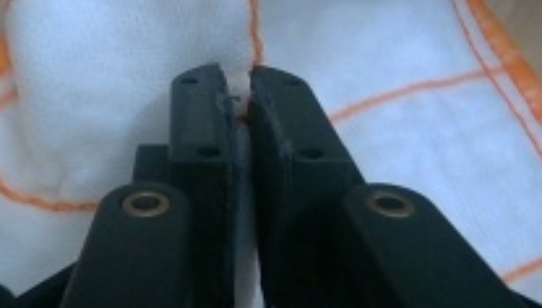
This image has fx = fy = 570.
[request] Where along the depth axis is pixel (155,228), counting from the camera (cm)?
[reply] 6.6 cm
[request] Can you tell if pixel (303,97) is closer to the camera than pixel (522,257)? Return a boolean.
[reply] true
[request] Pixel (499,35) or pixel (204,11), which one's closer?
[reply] pixel (204,11)
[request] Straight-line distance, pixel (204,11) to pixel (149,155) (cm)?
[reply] 2.7 cm
